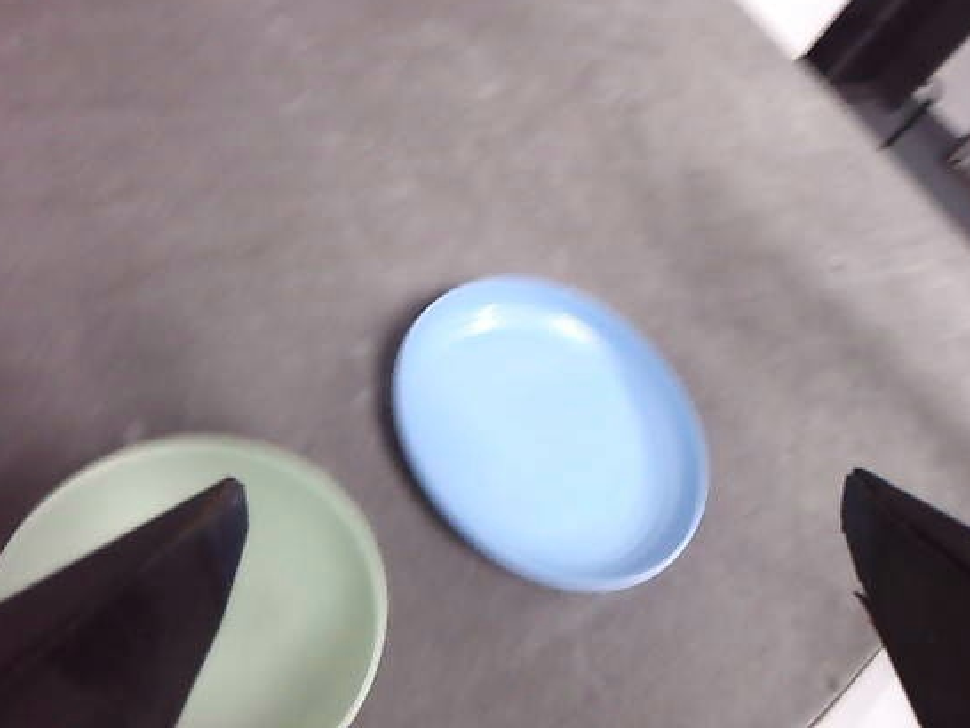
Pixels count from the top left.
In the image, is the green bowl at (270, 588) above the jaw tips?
no
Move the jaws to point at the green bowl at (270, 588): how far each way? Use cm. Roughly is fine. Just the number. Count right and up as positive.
-12, -17
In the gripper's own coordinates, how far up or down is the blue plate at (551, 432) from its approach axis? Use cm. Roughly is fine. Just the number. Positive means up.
-17
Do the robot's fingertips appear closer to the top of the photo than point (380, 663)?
yes
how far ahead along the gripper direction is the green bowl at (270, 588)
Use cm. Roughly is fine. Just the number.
19
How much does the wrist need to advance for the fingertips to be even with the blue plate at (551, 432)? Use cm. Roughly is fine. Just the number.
32
